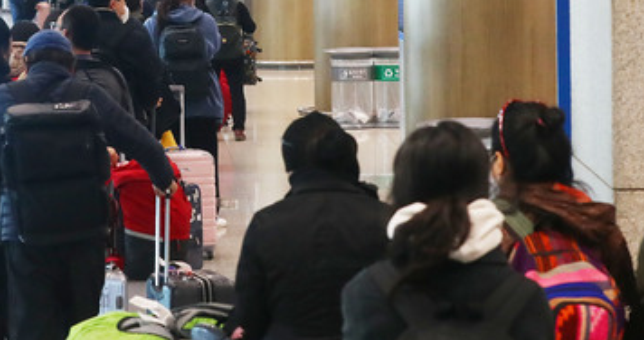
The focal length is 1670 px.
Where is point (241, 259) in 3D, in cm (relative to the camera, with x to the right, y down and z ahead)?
(-22, 24, 453)

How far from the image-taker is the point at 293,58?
23568mm

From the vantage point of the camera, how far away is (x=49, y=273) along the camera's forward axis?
20.5 feet

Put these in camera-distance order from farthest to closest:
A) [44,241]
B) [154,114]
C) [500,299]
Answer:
1. [154,114]
2. [44,241]
3. [500,299]

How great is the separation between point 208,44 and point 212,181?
1.29 m

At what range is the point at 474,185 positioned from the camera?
3.75 metres

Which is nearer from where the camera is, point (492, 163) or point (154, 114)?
point (492, 163)

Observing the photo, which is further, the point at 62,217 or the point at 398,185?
the point at 62,217

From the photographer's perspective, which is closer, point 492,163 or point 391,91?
point 492,163

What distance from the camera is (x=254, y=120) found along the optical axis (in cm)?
1795

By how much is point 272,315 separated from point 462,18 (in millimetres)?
6471

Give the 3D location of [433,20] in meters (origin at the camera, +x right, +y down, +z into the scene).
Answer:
(0.73, -0.98, 10.93)

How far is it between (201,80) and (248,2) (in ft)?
49.3

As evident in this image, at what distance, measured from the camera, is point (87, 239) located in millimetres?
6273

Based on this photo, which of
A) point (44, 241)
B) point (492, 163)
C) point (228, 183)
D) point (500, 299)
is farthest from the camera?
point (228, 183)

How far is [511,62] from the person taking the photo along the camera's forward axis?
1074 cm

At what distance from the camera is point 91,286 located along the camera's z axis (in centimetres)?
632

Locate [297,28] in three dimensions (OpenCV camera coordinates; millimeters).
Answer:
(-337, -1957, 23038)

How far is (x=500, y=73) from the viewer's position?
35.3 feet

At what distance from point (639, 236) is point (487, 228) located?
9.44 ft

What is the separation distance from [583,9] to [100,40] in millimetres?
3502

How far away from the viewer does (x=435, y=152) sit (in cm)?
374

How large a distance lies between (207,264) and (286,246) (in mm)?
6012
